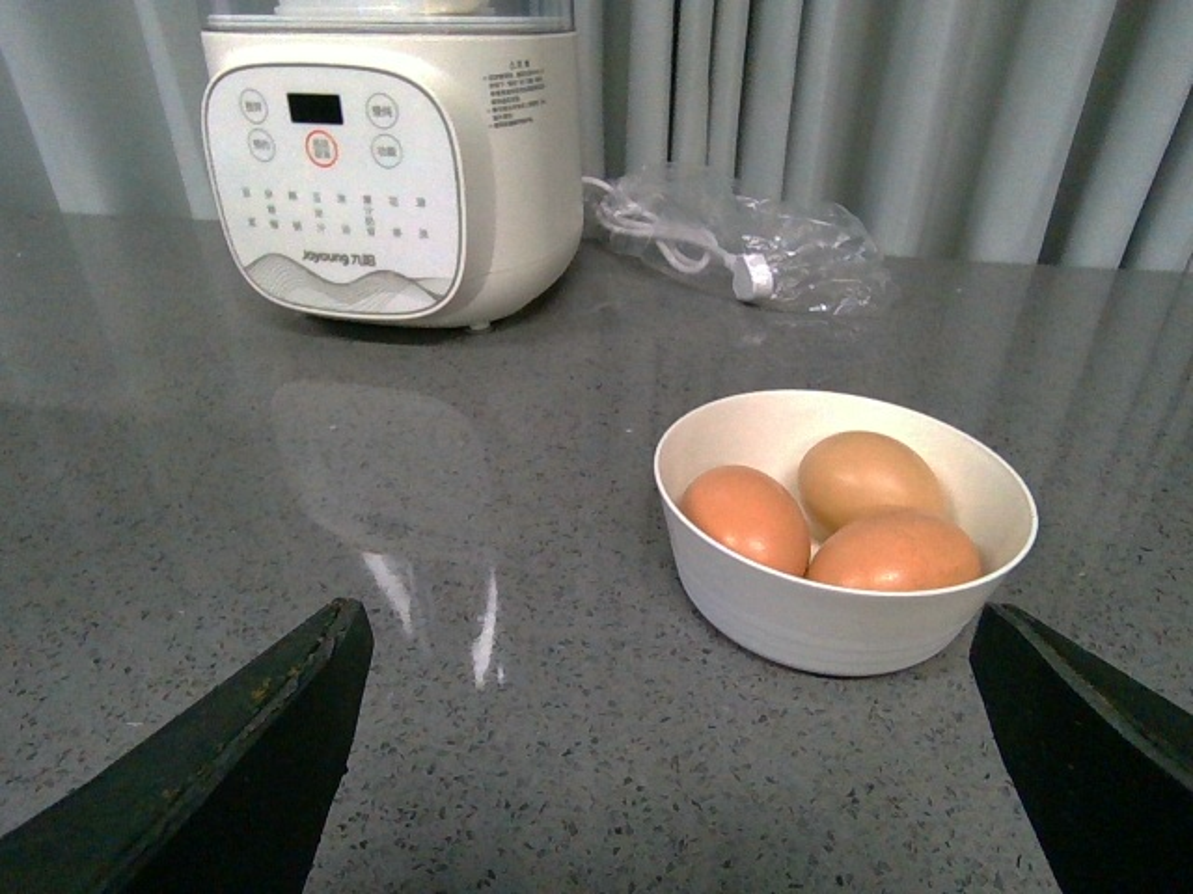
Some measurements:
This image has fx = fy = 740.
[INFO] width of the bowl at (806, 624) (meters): 0.11
